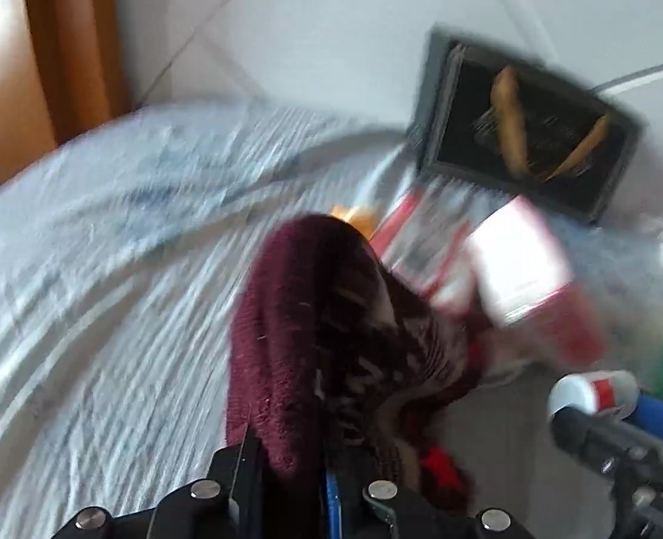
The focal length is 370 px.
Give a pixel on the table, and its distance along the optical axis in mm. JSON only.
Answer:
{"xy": [18, 308], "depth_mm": 229}

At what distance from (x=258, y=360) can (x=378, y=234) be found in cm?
15.3

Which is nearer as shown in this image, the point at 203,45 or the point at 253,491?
the point at 253,491

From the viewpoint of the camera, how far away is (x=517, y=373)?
0.234m

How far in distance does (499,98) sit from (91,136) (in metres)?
0.553

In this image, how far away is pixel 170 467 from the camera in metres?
0.170

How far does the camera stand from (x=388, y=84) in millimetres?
516

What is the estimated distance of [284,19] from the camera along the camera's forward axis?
475mm

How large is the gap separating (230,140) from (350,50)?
0.232m

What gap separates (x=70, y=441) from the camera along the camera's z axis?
0.166 m

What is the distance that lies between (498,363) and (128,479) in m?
0.235

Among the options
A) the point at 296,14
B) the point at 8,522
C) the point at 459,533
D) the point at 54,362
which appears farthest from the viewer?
the point at 296,14

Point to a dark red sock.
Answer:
(327,338)

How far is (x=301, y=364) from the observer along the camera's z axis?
99 millimetres

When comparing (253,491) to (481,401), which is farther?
(481,401)

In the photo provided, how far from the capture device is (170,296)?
0.258 meters

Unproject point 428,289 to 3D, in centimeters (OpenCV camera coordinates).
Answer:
(5.7, 1.1, 21.6)

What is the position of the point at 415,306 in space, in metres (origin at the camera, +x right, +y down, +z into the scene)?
(0.037, 0.015, 0.161)

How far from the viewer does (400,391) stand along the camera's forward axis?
15.9 cm
